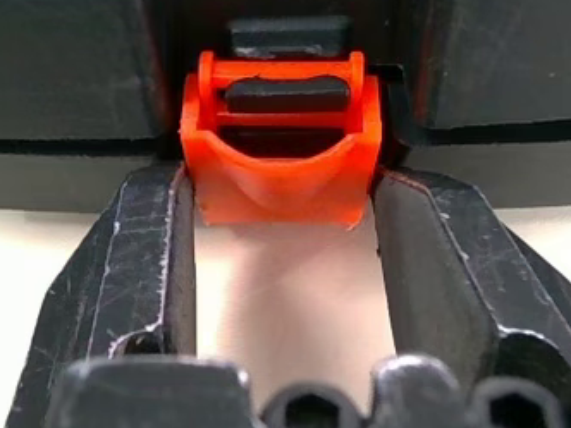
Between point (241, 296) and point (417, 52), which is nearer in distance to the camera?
point (417, 52)

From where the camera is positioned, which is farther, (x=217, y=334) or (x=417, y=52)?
(x=217, y=334)

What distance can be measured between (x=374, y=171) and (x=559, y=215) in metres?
0.04

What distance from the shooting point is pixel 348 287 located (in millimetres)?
118

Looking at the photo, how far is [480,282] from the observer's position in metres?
0.07

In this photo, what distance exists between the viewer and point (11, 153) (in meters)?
0.10

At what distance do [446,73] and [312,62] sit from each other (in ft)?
0.06

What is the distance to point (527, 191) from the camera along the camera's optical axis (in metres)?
0.11

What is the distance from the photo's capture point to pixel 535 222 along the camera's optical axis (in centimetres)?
12.3

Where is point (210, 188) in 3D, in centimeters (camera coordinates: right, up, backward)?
(-1.1, 0.4, -10.1)

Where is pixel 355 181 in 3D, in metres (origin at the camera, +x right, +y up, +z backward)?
(0.010, 0.005, -0.099)

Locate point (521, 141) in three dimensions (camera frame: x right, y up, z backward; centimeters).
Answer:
(3.2, 1.0, -9.5)

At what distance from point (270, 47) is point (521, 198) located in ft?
0.17

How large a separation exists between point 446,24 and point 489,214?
0.02 meters

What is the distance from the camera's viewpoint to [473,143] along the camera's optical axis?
0.310 ft

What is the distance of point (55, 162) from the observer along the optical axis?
0.331ft

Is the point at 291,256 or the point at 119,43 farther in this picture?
the point at 291,256

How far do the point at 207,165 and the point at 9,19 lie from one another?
33 millimetres

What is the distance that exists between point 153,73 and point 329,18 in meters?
0.02

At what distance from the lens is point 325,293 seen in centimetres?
11.8

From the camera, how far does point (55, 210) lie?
12.4 cm
